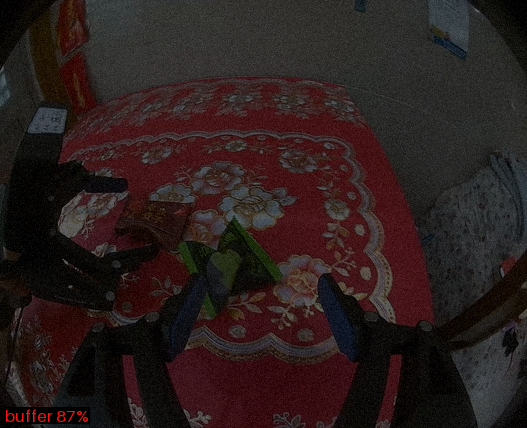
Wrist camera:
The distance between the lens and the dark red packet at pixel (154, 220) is 16.7 centimeters.
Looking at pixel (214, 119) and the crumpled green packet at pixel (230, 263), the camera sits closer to the crumpled green packet at pixel (230, 263).
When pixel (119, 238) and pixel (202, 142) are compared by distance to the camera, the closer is pixel (119, 238).
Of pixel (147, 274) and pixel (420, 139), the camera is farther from pixel (420, 139).
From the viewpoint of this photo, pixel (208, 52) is 37.5 centimeters away.
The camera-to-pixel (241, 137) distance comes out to 26.0 centimeters.
